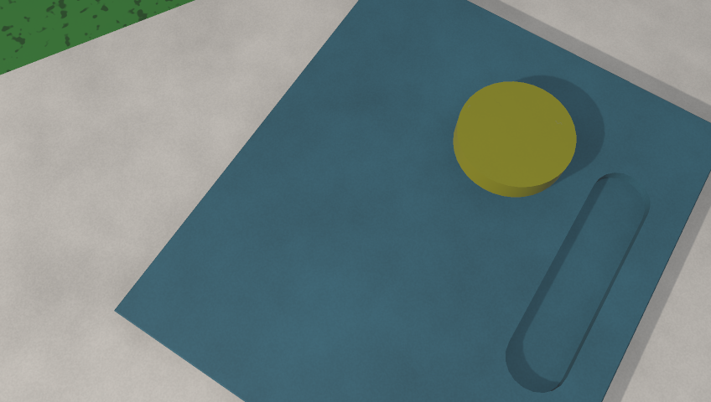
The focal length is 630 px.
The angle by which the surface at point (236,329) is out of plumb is 90°.
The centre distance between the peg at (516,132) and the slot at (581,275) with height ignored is 60 mm.
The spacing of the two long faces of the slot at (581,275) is 23 mm.
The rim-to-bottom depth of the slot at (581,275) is 5 mm.
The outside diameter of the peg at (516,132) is 47 mm.
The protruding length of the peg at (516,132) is 10 mm.
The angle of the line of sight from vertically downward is 22°.
